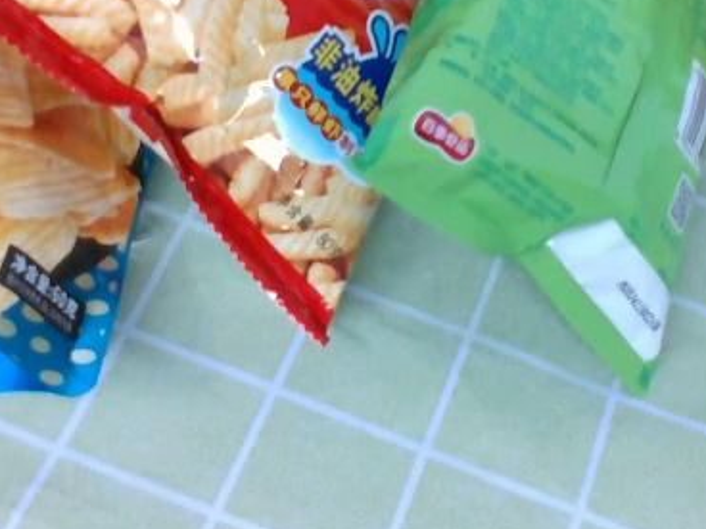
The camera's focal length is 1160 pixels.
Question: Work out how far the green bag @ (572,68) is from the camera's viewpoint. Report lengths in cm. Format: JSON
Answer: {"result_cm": 30.5}

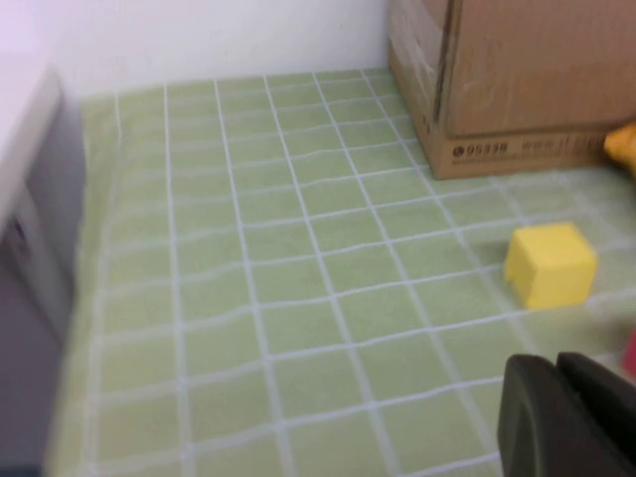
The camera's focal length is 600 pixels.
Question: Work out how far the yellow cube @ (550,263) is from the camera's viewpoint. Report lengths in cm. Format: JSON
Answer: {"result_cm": 34.8}

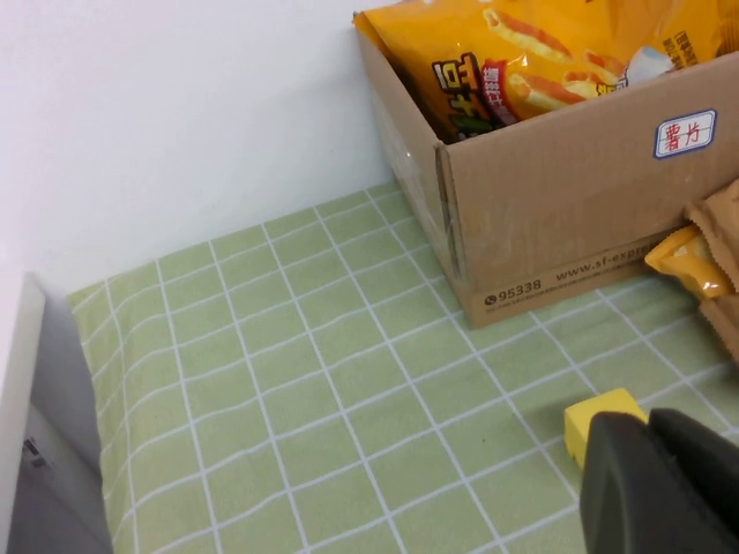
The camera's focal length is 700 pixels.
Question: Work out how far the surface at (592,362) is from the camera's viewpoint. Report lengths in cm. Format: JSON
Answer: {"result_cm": 46.4}

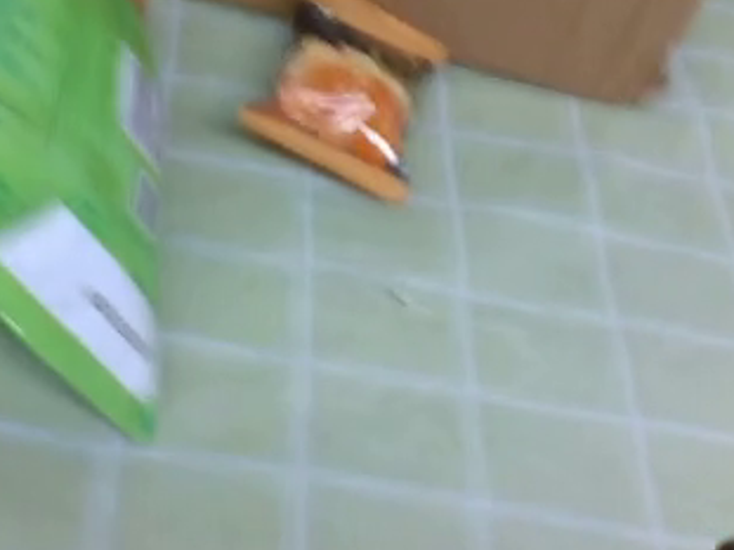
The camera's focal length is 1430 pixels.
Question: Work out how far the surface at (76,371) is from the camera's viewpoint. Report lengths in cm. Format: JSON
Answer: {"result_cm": 35.3}

